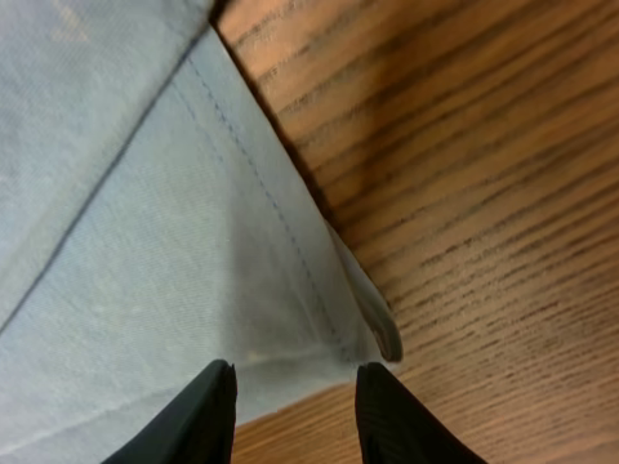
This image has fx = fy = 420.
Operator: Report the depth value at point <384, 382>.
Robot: 8.0 cm
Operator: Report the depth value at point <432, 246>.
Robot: 11.3 cm
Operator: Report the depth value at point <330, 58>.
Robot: 9.5 cm
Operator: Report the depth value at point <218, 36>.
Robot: 9.6 cm
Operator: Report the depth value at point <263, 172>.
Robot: 10.7 cm
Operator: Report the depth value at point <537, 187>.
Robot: 10.4 cm
